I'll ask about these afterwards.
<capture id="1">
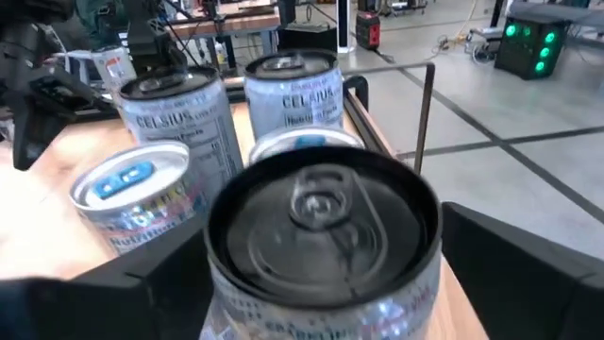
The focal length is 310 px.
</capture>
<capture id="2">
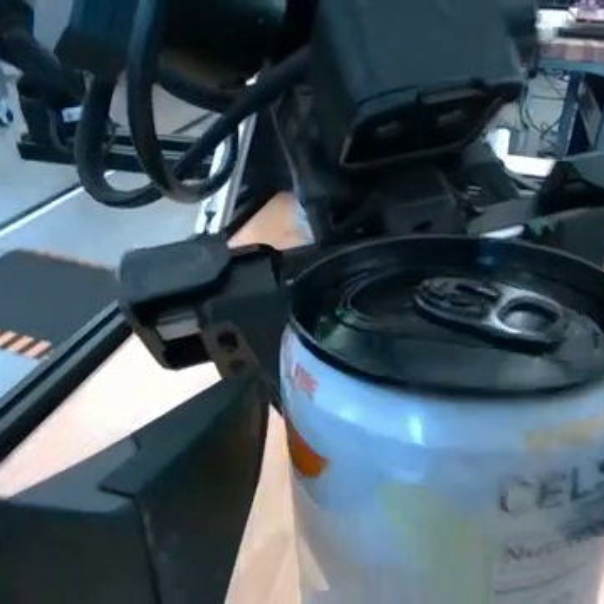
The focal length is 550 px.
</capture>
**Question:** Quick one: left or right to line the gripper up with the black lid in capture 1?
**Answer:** Left.

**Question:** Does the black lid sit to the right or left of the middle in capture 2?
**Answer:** Right.

